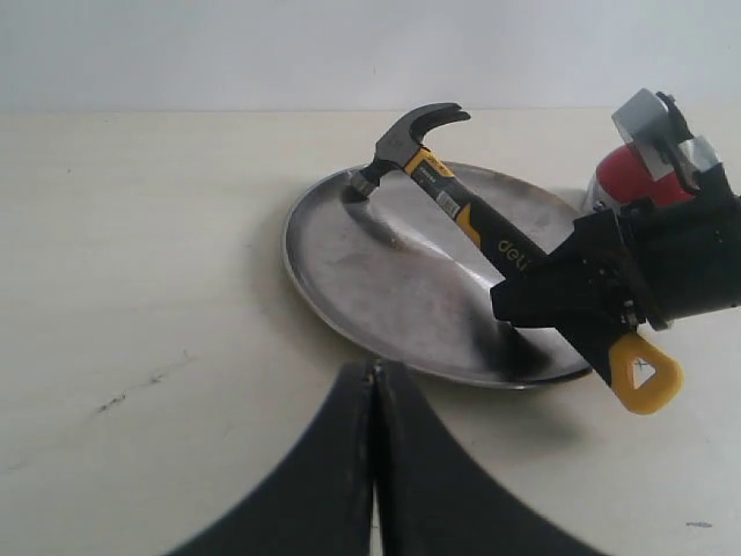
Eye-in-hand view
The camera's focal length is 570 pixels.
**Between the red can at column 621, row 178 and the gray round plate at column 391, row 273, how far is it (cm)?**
distance from the gray round plate at column 391, row 273 to the red can at column 621, row 178 is roughly 21.2 cm

